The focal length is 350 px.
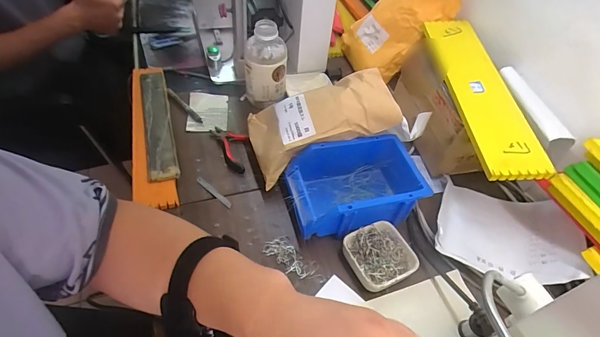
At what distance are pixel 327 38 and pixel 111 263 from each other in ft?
1.908

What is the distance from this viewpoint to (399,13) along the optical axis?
67.9 cm

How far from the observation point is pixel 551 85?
1.673ft

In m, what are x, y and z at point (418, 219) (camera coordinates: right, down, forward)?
(0.179, 0.077, 0.530)

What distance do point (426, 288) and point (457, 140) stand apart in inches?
8.73

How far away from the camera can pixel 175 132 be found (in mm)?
624

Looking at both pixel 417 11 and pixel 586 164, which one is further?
pixel 417 11

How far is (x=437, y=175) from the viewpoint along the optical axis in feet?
1.926

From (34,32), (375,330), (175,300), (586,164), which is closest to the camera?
(375,330)

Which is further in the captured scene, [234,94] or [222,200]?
[234,94]

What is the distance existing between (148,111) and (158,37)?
279 mm

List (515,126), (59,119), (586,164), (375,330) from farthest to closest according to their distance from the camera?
(59,119), (515,126), (586,164), (375,330)

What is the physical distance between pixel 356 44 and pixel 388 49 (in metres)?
0.079

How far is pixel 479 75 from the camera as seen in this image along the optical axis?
546 mm

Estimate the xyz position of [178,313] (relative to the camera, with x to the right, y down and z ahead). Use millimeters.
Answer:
(-110, 131, 317)

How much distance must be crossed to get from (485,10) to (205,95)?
1.747 ft

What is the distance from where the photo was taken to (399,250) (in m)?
0.472

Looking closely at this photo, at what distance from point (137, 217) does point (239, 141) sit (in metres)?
0.285

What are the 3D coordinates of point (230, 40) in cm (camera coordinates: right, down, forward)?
(-15.4, -28.3, 77.9)

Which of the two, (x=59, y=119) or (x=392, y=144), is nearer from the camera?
(x=392, y=144)

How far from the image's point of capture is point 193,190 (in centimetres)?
54.2

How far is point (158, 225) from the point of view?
1.136 ft

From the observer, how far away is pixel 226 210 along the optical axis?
0.520 m
